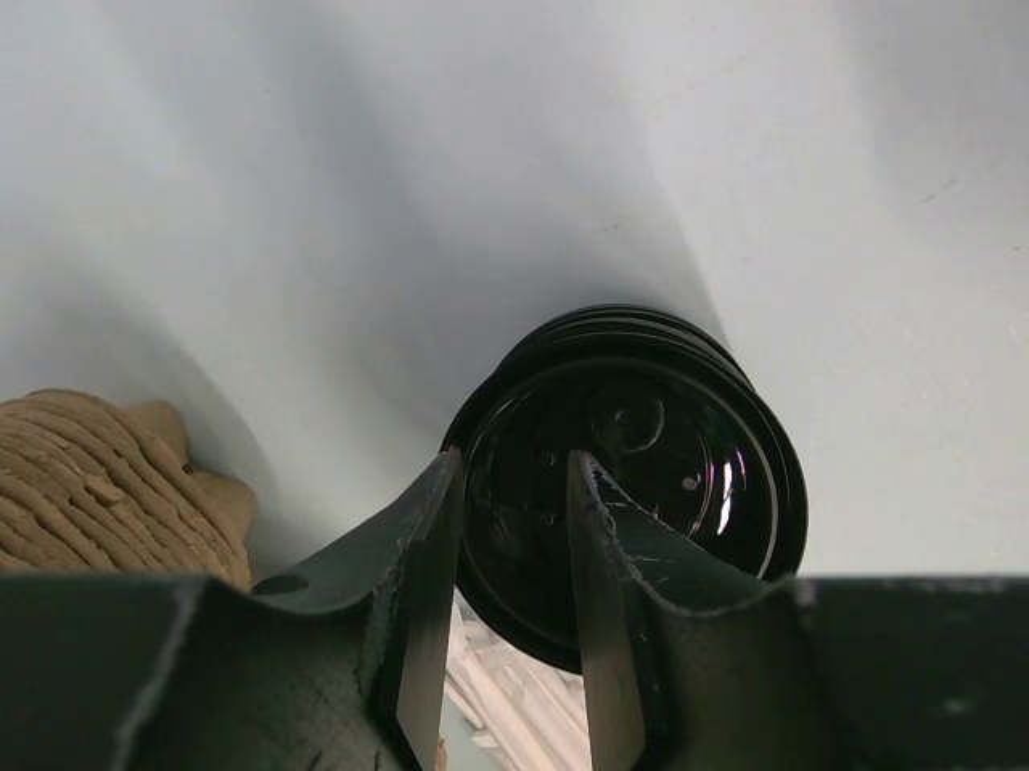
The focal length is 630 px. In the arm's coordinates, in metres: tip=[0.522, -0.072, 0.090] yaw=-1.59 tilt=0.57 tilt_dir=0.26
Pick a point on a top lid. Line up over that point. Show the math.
Top lid: at (676, 448)
Where the gripper would land: (519, 448)
Gap right in the picture ≈ 0.039 m
Gap up in the picture ≈ 0.000 m
Picture right, in the arm's axes = (cos(yaw), sin(yaw)) = (cos(-1.59), sin(-1.59)) = (-0.019, -1.000)
Picture up, in the arm's axes = (-sin(yaw), cos(yaw)) = (1.000, -0.019)
Move = gap right × picture right + gap up × picture up = 0.039 × (-0.019, -1.000) + 0.000 × (1.000, -0.019) = (-0.001, -0.039) m
Target = tip + move = (0.522, -0.072) + (-0.001, -0.039) = (0.521, -0.111) m
Length of the move = √((-0.001)² + (-0.039)²) = 0.039 m
Lined up before moving (within 0.02 m)? 0.039 ≥ 0.02, so no
